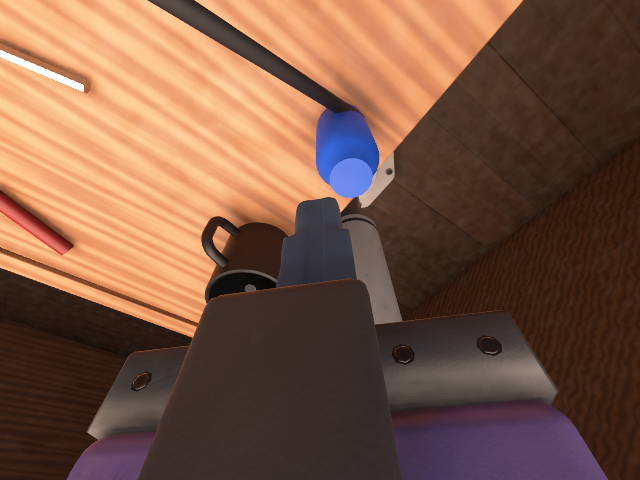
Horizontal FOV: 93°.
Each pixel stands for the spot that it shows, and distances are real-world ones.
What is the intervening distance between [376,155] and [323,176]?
0.043m

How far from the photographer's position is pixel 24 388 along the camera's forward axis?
146.8cm

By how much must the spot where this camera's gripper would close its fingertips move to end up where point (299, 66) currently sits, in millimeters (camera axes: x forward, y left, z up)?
(113, 19, 145)

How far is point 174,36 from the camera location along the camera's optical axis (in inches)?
10.16

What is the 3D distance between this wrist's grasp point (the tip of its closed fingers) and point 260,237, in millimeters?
194

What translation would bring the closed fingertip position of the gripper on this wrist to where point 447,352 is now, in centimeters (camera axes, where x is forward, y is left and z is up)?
(-9.4, -2.6, -3.3)

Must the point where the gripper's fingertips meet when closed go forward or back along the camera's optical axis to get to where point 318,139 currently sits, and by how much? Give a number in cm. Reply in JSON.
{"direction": "forward", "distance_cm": 9.1}

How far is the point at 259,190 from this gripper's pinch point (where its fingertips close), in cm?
20.4

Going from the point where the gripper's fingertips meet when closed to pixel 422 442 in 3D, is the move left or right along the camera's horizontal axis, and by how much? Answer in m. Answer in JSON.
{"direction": "right", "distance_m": 0.017}

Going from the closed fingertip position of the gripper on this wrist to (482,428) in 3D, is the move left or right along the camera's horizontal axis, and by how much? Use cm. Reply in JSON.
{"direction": "right", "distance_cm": 2.7}

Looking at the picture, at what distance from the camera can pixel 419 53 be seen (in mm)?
266

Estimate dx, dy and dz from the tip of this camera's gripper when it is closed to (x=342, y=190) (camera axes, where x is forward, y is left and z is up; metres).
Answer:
(0.060, -0.015, 0.026)

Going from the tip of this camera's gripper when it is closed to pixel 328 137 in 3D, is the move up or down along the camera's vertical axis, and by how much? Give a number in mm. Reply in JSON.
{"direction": "up", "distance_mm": 67}

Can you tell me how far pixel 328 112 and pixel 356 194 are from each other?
10.3 centimetres

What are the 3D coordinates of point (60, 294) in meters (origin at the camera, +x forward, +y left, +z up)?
(1.497, 1.275, -0.268)

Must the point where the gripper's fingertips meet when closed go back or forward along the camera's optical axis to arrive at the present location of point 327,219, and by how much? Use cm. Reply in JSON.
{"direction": "back", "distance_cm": 2.6}

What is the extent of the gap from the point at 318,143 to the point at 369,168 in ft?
0.183

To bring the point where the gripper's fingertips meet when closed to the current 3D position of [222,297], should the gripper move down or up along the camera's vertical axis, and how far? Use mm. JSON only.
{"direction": "down", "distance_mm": 20}

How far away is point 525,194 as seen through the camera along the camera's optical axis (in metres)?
1.178

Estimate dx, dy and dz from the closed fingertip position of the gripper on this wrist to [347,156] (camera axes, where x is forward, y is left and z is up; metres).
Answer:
(0.060, -0.019, 0.050)
